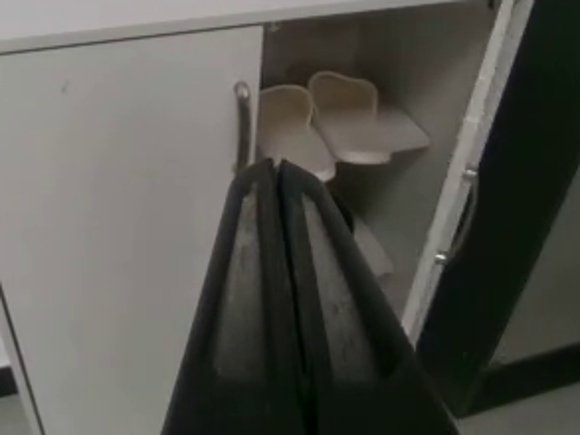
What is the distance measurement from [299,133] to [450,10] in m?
0.216

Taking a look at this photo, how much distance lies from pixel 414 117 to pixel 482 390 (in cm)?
60.4

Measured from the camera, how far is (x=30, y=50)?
480mm

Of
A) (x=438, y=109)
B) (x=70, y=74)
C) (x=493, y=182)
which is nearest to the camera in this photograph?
(x=70, y=74)

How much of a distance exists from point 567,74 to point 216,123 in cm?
50.4

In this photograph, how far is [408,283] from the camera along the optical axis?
3.001ft

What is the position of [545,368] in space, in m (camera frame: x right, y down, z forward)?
(0.483, 0.289, 1.289)

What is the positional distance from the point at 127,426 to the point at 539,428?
2.638 feet

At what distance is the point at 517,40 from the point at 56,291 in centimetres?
53.4

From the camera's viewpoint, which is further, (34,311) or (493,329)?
(493,329)

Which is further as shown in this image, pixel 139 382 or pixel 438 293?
pixel 438 293

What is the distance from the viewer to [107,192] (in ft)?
1.950

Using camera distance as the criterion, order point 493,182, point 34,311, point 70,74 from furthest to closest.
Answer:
point 493,182, point 34,311, point 70,74

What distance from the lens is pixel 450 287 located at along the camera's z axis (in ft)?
3.913

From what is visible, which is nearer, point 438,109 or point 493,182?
point 438,109

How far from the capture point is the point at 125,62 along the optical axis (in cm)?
52.1

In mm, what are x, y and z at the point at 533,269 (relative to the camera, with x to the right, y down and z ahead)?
(361, 79, 1010)

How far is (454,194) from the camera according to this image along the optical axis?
0.794 meters

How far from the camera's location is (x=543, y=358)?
1250 mm

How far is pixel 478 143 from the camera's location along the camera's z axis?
755mm

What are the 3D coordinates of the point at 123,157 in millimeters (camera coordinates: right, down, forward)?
(-152, -55, 578)

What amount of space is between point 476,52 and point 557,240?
39.2 centimetres

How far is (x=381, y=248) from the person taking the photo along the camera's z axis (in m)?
0.966
